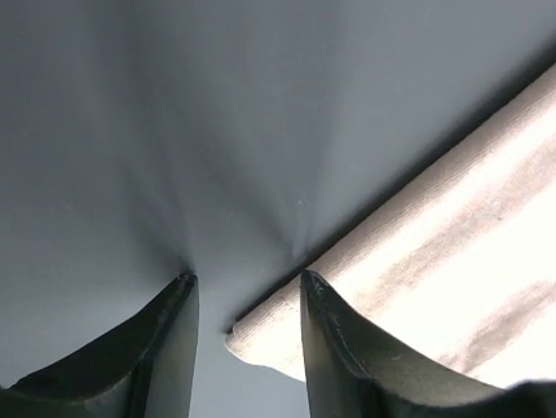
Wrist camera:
The spot at pixel (292, 49) has a depth from the camera of 10.8 centimetres.
The spot at pixel (248, 247) has a depth from the camera of 14.5 centimetres.
The spot at pixel (503, 51) has a depth from the camera of 12.5 centimetres.
The spot at pixel (233, 74) has a depth from the camera of 10.8 centimetres.
The spot at pixel (54, 14) has a depth from the camera of 8.9 centimetres.
The spot at pixel (409, 265) has a depth from the camera of 16.6 centimetres.
Measured from the camera, the spot at pixel (450, 165) is 14.3 centimetres away.
The straight-line distance between the spot at pixel (233, 74) and the spot at pixel (503, 51) is 6.6 centimetres.
